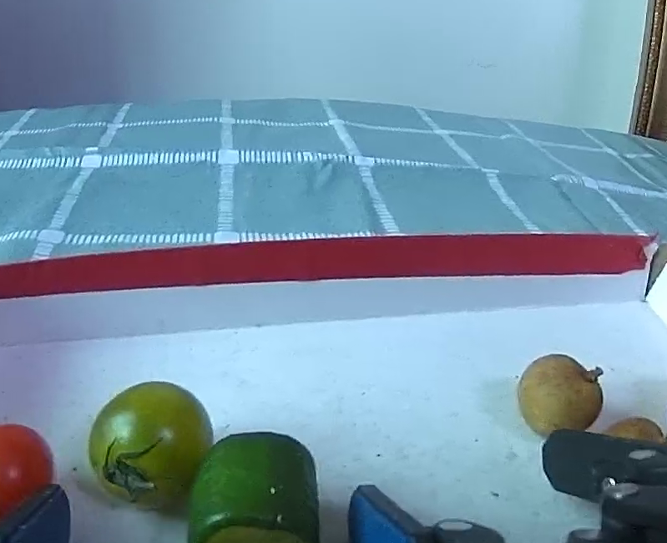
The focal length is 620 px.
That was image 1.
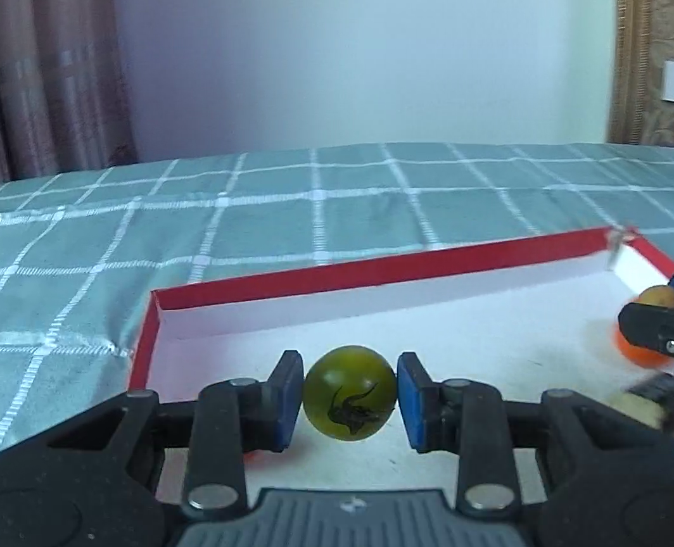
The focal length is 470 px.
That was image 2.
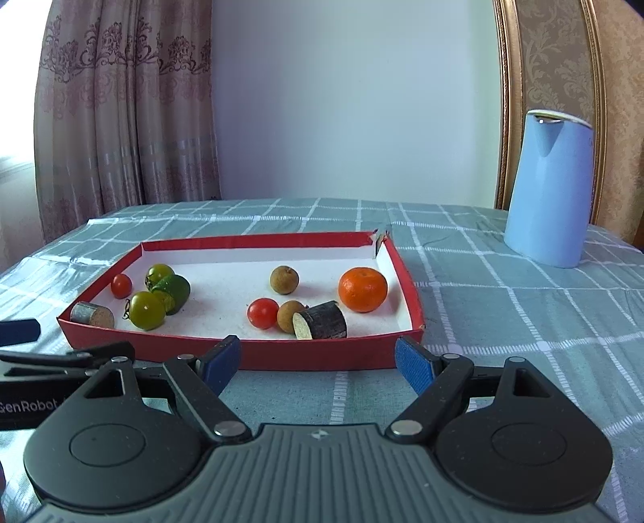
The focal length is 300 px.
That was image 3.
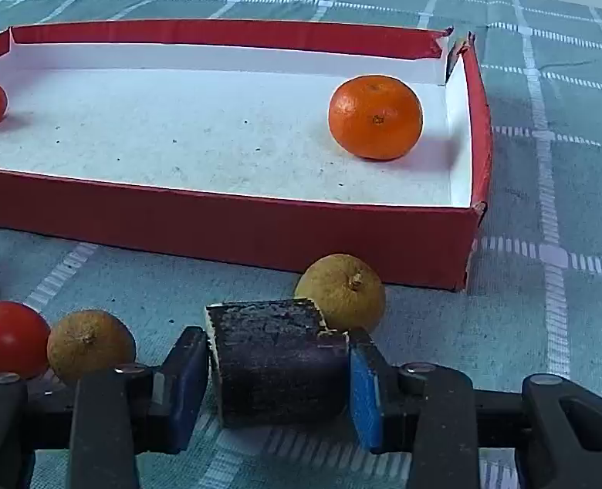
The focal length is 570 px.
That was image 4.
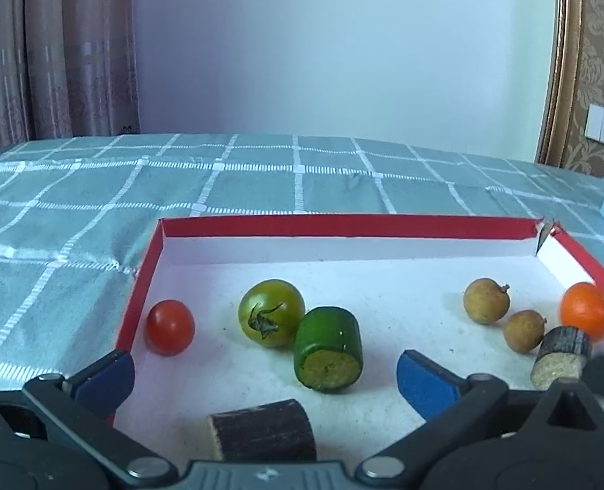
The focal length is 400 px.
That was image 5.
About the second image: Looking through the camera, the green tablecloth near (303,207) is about 43.3 cm away.
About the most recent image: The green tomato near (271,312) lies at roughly 19.3 cm from the camera.
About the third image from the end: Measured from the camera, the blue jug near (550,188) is 33.6 cm away.
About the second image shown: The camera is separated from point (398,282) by 28.4 cm.
